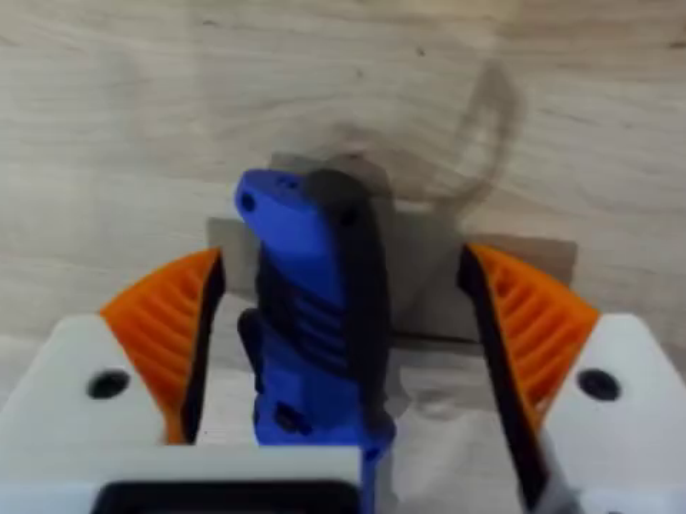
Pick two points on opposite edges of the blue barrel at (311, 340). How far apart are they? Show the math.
Real size ≈ 5.5 cm
Edge pixels: (244, 343), (391, 338)
Size in pixels = √((391 - 244)² + (343 - 338)²) = 147 px
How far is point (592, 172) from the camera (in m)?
0.177
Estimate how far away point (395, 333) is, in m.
0.220
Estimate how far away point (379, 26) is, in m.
0.171
